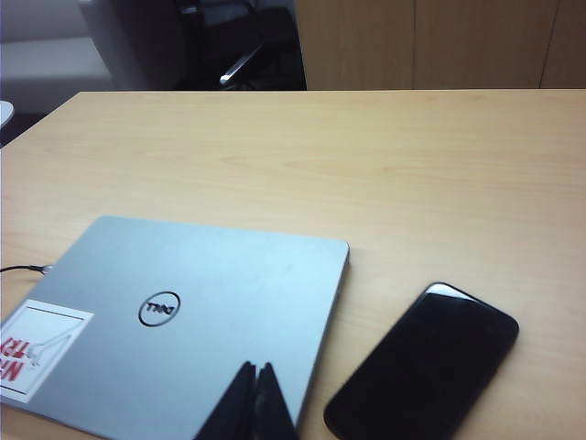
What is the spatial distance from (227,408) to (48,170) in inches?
28.81

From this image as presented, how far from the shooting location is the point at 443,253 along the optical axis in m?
0.419

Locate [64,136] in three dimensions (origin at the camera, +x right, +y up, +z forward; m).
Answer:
(-0.433, 0.153, 0.775)

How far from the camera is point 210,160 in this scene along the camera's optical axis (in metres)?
0.626

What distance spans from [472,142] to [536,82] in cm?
149.1

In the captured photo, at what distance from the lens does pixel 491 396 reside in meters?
0.310

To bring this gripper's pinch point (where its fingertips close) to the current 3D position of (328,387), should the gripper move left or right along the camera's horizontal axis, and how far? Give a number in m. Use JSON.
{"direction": "right", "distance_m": 0.033}

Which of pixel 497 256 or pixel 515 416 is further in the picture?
pixel 497 256

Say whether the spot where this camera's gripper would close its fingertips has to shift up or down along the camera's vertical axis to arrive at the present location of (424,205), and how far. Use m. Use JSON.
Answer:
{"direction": "up", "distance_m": 0.052}

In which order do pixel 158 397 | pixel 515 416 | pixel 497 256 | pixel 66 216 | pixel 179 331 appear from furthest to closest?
pixel 66 216
pixel 497 256
pixel 179 331
pixel 158 397
pixel 515 416

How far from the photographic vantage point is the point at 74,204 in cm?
59.4

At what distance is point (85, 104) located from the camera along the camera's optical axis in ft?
2.866

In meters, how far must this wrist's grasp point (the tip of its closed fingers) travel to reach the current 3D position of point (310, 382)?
0.245

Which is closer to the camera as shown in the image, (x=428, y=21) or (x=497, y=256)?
(x=497, y=256)

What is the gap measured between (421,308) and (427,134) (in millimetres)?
305

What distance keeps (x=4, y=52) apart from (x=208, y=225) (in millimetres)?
2930

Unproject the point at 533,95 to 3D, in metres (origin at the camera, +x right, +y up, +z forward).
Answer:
(0.345, 0.180, 0.614)

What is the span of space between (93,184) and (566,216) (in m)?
0.616

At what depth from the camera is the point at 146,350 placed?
0.366 meters

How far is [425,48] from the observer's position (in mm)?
1787

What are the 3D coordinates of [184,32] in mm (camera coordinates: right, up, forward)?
(-517, 846, 1903)

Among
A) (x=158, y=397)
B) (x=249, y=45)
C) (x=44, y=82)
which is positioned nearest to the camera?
(x=158, y=397)

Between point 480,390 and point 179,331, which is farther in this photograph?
point 179,331

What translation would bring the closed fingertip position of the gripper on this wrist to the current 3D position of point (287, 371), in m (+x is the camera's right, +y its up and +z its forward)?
(0.001, -0.083, 0.233)

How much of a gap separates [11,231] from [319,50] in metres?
1.649

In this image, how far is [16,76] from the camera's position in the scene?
222.9 cm

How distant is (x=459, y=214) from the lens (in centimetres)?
45.7
